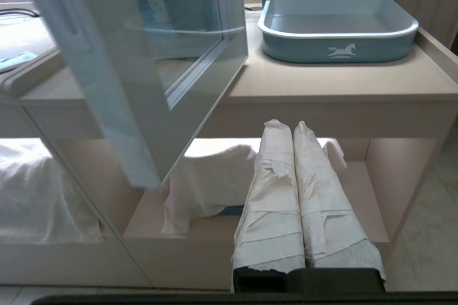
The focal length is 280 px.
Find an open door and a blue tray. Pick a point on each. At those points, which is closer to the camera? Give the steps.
Open door: at (104, 84), depth ≈ 22.5 cm
Blue tray: at (339, 40), depth ≈ 54.7 cm
Compare the depths: 22.5 < 54.7
Closer to the camera: open door
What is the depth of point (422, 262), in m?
1.176
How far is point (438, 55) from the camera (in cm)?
55.1
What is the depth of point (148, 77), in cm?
26.1
